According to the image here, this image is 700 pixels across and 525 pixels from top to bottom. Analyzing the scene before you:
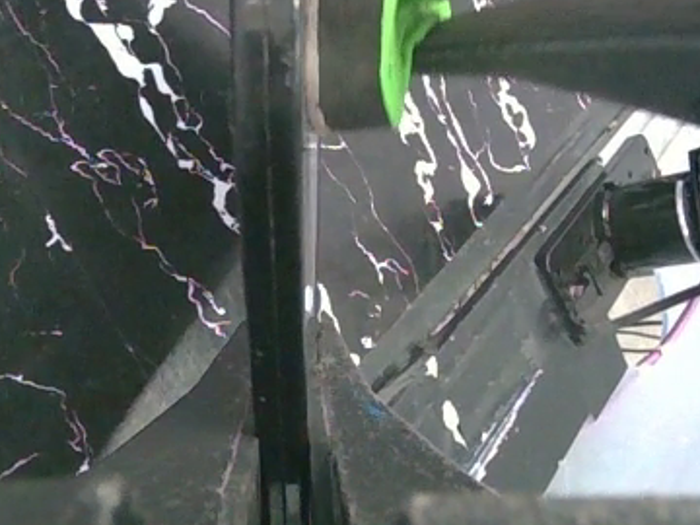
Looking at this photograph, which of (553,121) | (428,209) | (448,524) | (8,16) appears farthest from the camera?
(553,121)

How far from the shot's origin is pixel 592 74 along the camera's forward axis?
0.484 feet

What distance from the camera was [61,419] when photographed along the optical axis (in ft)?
0.974

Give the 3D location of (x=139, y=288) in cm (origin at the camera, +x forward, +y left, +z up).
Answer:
(32.8, 8.3, -1.0)

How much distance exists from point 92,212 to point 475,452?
259mm

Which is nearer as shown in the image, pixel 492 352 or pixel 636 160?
pixel 492 352

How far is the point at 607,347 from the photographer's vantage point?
1.936 ft

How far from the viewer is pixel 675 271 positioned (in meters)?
0.659

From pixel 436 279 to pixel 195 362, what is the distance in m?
0.172

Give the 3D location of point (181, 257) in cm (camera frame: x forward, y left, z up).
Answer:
(34.5, 7.0, 0.2)

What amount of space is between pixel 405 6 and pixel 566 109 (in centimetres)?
47.2

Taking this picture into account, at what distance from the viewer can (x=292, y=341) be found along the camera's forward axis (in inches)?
3.27

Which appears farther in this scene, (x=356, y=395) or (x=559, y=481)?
(x=559, y=481)

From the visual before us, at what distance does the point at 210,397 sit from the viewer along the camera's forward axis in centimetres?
10.2

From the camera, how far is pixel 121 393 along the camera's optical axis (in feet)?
1.037

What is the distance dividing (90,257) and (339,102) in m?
0.190

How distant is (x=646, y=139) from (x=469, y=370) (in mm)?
306

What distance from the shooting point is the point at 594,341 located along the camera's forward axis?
1.900 ft

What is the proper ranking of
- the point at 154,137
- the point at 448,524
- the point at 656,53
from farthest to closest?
the point at 154,137 → the point at 656,53 → the point at 448,524

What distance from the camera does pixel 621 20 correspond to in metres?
0.147

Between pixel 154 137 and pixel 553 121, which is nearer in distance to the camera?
pixel 154 137

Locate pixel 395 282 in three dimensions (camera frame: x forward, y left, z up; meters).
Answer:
(0.441, -0.023, -0.010)

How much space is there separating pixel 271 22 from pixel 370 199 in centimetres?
37.0
